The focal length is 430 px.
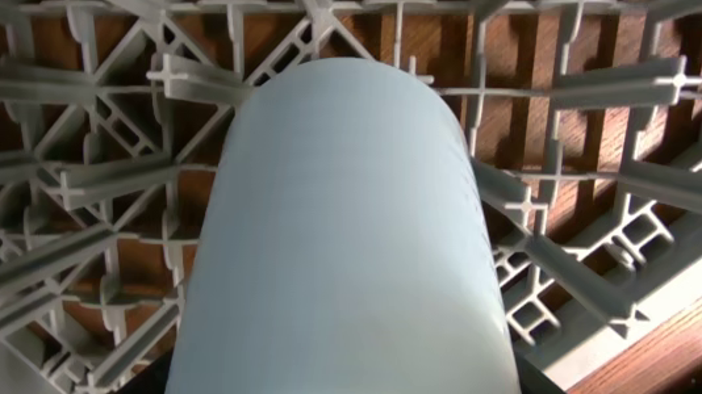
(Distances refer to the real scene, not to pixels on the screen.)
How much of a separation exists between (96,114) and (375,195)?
19.2 cm

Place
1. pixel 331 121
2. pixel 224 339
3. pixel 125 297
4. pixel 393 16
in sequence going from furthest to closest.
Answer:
pixel 125 297, pixel 393 16, pixel 331 121, pixel 224 339

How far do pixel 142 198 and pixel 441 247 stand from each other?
0.187m

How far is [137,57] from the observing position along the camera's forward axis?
20.6cm

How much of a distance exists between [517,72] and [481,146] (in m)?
0.037

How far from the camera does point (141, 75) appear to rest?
209mm

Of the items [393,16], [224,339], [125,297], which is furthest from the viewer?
[125,297]

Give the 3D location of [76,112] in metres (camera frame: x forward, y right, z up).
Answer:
(0.209, -0.139, 0.043)

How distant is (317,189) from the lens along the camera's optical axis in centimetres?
7.5

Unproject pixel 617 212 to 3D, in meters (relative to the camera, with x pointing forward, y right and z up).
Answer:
(0.214, 0.130, -0.008)

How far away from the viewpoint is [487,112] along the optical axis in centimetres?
21.0

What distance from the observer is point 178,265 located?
8.80 inches

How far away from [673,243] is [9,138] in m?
0.344

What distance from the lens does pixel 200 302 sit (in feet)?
0.231

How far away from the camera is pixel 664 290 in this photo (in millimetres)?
210

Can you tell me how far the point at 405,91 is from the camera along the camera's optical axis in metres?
0.096

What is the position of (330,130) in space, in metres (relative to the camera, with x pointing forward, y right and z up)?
(0.083, -0.004, 0.013)

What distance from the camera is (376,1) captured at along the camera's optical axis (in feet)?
0.624

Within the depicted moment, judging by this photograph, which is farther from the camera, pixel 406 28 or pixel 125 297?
pixel 125 297

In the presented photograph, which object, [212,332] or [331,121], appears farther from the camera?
[331,121]

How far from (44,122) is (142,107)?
0.054 meters

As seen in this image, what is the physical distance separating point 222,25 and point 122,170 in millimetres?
82

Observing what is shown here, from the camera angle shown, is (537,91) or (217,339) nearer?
(217,339)
